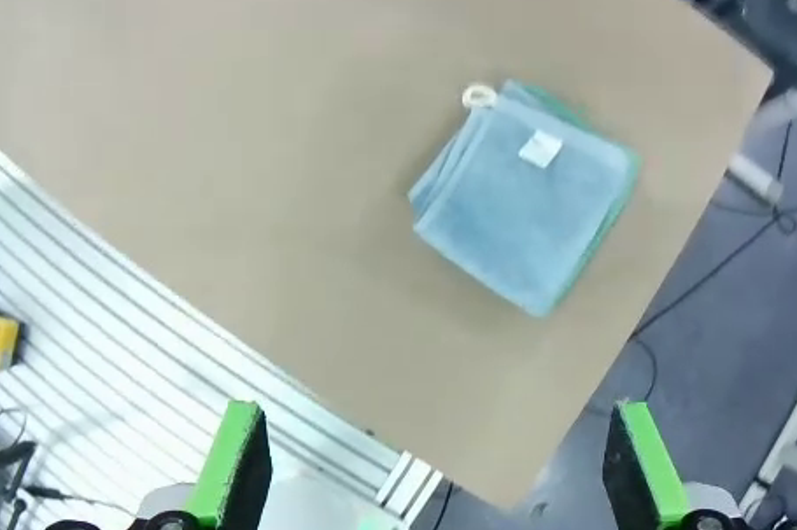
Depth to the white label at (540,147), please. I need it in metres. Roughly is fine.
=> 0.64 m
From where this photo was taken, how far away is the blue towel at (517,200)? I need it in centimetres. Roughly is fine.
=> 64 cm
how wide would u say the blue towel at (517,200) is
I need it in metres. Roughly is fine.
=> 0.18 m
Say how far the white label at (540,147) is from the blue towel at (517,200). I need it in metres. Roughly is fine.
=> 0.06 m
